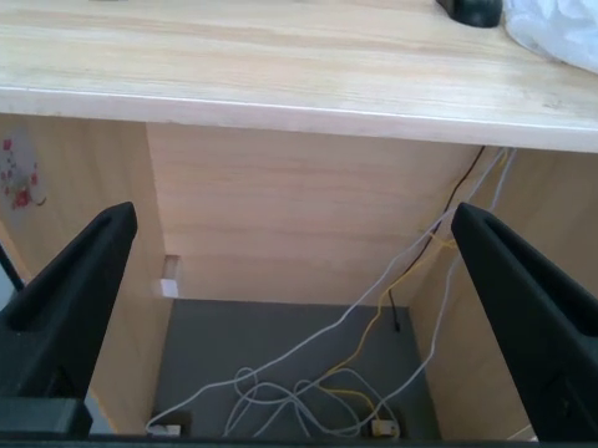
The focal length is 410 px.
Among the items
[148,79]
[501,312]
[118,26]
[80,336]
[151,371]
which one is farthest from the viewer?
[151,371]

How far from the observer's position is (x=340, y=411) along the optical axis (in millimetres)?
1053

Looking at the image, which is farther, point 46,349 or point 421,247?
point 421,247

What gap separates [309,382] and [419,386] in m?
0.301

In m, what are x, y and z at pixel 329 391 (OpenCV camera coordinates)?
(0.078, 0.445, 1.079)

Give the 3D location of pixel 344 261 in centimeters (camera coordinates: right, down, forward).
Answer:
(11.8, 10.6, 110.9)

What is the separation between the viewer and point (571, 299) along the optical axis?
96 millimetres

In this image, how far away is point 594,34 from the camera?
0.333 meters

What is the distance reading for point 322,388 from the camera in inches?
42.54

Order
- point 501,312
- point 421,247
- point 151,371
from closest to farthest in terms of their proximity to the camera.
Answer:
1. point 501,312
2. point 151,371
3. point 421,247

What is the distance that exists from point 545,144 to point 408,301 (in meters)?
1.010

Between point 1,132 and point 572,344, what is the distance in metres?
0.416

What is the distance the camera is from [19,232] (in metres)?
0.399

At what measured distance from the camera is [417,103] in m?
0.287

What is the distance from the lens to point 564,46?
0.356 metres

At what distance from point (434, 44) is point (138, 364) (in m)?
0.782

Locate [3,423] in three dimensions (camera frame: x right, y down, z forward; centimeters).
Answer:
(-4.4, 3.0, 5.7)

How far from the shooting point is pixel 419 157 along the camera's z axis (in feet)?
2.908

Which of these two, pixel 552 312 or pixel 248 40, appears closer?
pixel 552 312

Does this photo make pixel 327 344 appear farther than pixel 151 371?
Yes

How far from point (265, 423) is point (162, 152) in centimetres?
70.1

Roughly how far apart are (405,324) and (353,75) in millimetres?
1054

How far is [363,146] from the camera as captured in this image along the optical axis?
33.74 inches
